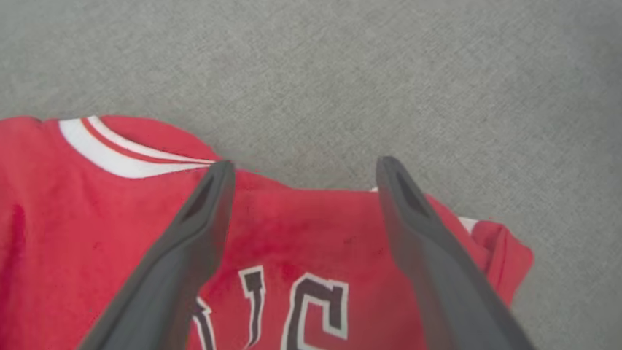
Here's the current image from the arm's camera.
Camera distance of the spot at (142, 202)? (in m)
0.172 metres.
Checking: how far is the spot at (12, 120) from the spot at (163, 211)? (in m)
Approximately 0.111 metres.
Give me the depth of the spot at (170, 69). (in m)
Somewhere near 0.224 metres.
What is the depth value of the spot at (193, 87)? (in m)
It's about 0.218 metres away.
In the actual world, the spot at (10, 238) is how far from the spot at (408, 246)? (in m)
About 0.204 metres apart.
quick q: the spot at (408, 246) farther from cam than the spot at (10, 238)?
No
what depth is the spot at (12, 120) at
(in m)
It's roughly 0.195 metres from the lens.
Quick one: depth of the spot at (163, 211)? (in m)
0.168 metres or so.
